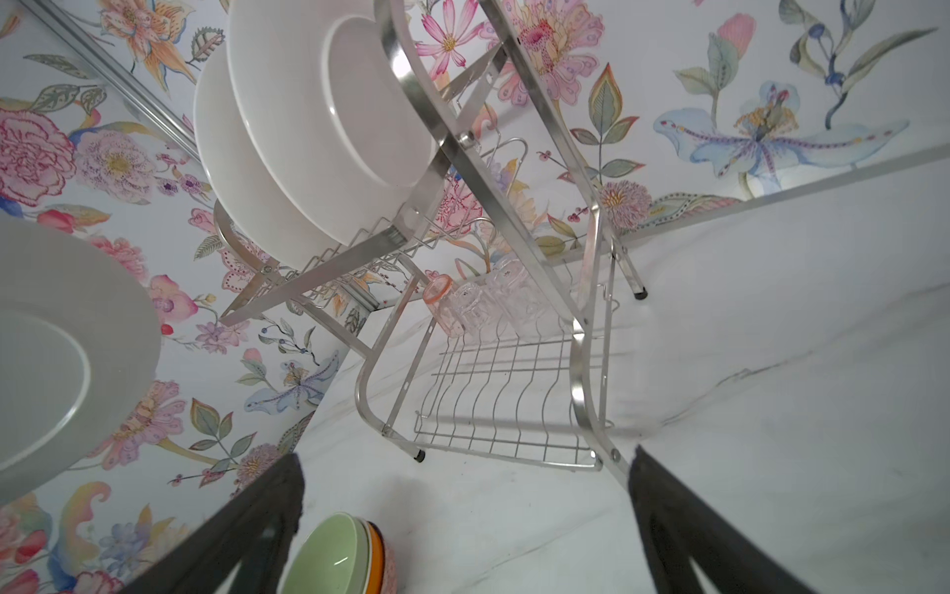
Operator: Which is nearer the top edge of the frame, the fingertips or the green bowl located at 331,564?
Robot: The fingertips are closer to the top edge than the green bowl located at 331,564.
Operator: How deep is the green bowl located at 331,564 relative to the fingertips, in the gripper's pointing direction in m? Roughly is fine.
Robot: Approx. 0.15 m.
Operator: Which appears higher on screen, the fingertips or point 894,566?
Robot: The fingertips are higher in the shot.
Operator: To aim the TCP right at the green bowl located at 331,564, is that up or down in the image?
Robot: Shift down.
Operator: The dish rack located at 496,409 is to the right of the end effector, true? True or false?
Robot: true
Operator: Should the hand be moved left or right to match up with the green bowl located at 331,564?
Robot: I'm going with left.
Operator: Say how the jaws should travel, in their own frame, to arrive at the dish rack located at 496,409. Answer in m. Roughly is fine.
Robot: Move the gripper 0.05 m right, 0.28 m down and 0.28 m forward.
